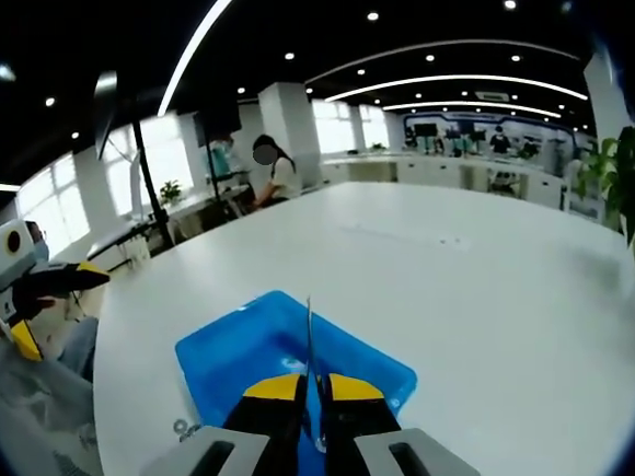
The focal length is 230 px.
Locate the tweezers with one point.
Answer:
[309,333]

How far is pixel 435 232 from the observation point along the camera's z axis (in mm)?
437

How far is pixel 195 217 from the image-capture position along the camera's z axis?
8.256 feet

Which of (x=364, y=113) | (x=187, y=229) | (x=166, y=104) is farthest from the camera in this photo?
(x=364, y=113)

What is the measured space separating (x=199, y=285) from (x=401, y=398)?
388 millimetres

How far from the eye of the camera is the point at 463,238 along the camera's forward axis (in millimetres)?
392

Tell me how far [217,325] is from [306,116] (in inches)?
177.87

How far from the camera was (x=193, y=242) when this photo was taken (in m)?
0.655

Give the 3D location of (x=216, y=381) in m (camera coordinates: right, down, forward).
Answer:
(-0.095, 0.131, 0.169)

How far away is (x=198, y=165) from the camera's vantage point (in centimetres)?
388.1

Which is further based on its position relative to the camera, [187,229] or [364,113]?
[364,113]

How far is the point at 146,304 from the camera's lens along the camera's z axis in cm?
33.7

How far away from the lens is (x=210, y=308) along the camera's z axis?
305mm

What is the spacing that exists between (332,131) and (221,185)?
392.1 centimetres

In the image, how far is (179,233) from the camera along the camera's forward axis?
2.484m

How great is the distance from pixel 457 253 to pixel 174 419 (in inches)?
17.83

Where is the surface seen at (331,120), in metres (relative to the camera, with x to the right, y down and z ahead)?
(0.343, -2.883, 5.134)

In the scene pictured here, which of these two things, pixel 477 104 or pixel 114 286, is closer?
pixel 114 286
